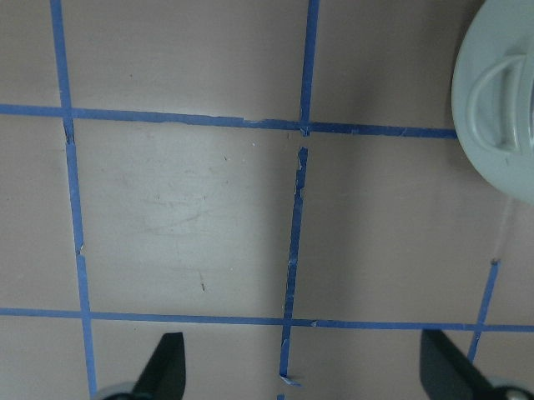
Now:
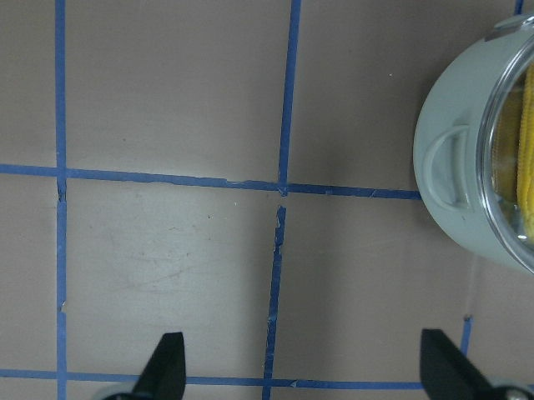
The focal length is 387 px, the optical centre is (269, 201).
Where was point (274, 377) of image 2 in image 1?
[293, 317]
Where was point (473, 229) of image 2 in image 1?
[517, 174]
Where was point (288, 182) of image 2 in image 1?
[310, 120]
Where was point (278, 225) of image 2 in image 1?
[299, 167]
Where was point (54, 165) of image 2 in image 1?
[59, 104]
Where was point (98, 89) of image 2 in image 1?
[99, 16]
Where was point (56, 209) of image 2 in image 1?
[65, 152]
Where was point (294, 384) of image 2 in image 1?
[314, 324]
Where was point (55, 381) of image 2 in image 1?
[80, 320]
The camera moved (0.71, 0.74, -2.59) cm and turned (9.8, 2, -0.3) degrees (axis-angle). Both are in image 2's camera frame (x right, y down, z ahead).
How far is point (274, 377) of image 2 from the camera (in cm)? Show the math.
Match in image 1: (293, 317)
Lens distortion: small
Without the rotation = (293, 317) rotated by (-9.8, -2, 0.3) degrees = (280, 394)
Disparity in y = 394 − 377 = 17 px
Pixels from centre = 394 − 201 = 193 px
Depth = (focal length × move down − pixels from centre × move ahead) ÷ disparity = (387 × 0.74 − 193 × (-2.59)) ÷ 17 = (286.38 − (-499.87)) ÷ 17 = 786.25 ÷ 17 = 46.2 cm
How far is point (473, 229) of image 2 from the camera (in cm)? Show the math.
Match in image 1: (517, 174)
Lens distortion: small
Without the rotation = (517, 174) rotated by (-9.8, -2, 0.3) degrees = (499, 241)
Disparity in x = 499 − 473 = 26 px
Pixels from centre = 499 − 269 = 230 px
Depth = (focal length × move right − pixels from centre × move ahead) ÷ disparity = (387 × 0.71 − 230 × (-2.59)) ÷ 26 = (274.77 − (-595.7)) ÷ 26 = 870.47 ÷ 26 = 33.5 cm
